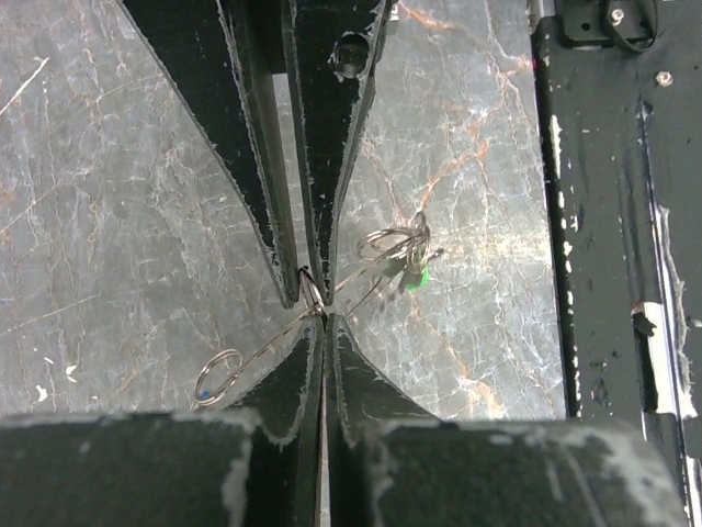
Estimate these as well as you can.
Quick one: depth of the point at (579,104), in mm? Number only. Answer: 338
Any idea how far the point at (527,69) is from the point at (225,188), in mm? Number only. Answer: 232
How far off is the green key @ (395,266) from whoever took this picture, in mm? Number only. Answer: 324
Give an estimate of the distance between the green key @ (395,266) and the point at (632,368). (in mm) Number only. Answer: 164
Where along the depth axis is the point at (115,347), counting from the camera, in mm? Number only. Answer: 319
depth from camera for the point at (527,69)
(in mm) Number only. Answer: 345
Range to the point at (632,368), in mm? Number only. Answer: 309
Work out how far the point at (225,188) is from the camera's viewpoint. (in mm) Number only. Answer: 336
